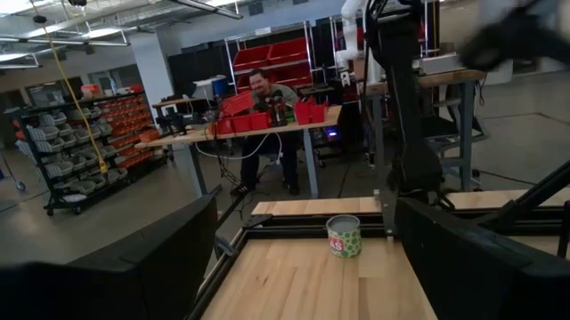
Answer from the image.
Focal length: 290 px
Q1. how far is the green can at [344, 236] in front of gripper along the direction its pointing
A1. 357mm

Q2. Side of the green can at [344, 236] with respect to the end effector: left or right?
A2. right

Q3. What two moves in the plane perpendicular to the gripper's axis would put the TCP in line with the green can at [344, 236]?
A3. right 94mm and down 253mm

